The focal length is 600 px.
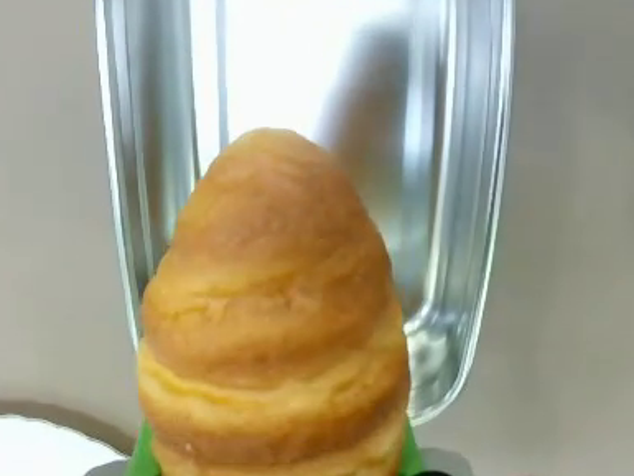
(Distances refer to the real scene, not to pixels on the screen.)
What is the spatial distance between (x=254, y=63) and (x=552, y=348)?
183mm

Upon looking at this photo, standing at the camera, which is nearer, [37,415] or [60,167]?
[60,167]

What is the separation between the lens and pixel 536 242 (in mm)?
243

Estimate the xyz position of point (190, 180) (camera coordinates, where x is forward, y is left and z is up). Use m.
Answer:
(0.243, 0.052, 0.024)

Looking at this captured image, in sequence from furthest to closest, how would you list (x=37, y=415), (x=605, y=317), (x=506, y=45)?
(x=37, y=415) → (x=605, y=317) → (x=506, y=45)

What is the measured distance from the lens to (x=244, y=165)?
0.097 metres

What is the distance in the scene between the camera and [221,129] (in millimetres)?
237

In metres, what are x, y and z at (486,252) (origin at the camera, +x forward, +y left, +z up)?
(0.190, -0.056, -0.005)

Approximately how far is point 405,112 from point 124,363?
187 millimetres

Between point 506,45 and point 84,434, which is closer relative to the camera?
point 506,45

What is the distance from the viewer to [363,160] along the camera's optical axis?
0.776ft

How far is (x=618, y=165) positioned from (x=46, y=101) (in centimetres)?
24.8

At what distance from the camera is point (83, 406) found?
308 millimetres

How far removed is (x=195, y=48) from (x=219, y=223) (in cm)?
15.0

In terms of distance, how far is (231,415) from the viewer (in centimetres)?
9.4

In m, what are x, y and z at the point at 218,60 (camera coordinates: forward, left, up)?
(0.226, 0.038, 0.071)

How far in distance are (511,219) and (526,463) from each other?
0.138 meters

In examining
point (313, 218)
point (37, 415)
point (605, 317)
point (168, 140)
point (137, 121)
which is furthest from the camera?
point (37, 415)

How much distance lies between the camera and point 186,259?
9.7 cm

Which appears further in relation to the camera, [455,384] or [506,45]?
[455,384]

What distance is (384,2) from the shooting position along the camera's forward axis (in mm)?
210

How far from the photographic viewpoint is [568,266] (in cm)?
24.5

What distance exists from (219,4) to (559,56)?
0.133 metres
